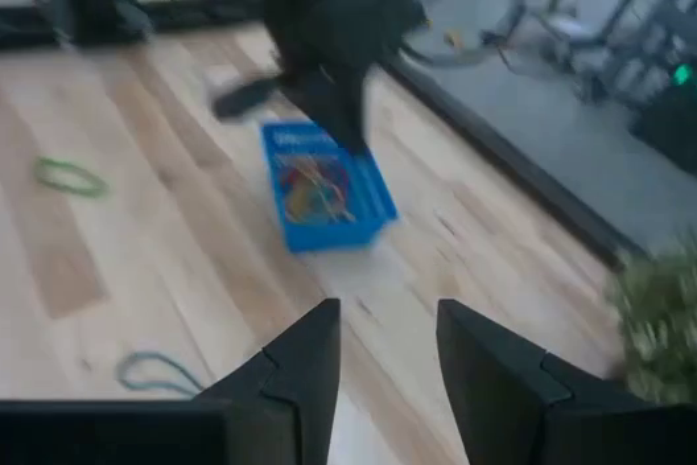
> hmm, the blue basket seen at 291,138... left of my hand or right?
Hmm, left.
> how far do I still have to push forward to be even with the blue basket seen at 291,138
Approx. 39.6 centimetres.
